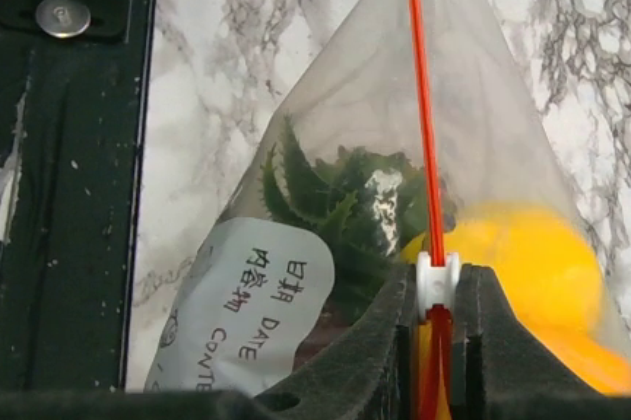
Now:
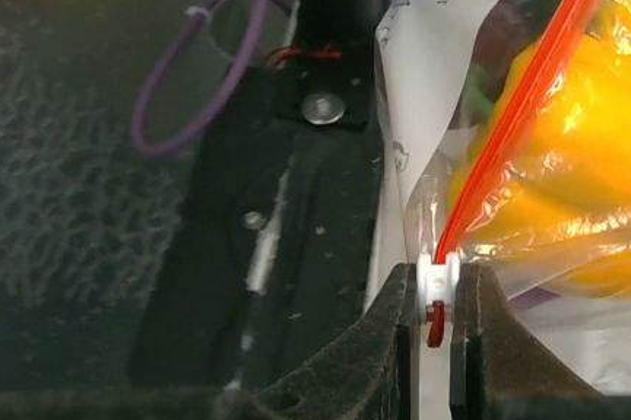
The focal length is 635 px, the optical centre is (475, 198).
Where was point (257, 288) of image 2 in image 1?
[1, 236]
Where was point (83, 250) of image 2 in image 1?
out of view
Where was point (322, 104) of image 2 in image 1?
[61, 12]
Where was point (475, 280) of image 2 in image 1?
on the gripper
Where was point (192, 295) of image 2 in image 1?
out of view
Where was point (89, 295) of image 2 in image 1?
out of view
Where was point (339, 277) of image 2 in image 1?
[101, 216]
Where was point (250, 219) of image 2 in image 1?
out of view
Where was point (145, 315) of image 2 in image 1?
out of view
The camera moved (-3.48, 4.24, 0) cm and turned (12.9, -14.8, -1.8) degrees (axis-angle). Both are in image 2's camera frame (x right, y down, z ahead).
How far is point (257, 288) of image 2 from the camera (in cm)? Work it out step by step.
Match in image 1: (1, 236)
Lens distortion: too large to triangulate
Estimated depth ≈ 38.8 cm
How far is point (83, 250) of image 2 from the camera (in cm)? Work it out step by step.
Match in image 1: out of view, so can't triangulate
Estimated depth ≈ 38.6 cm
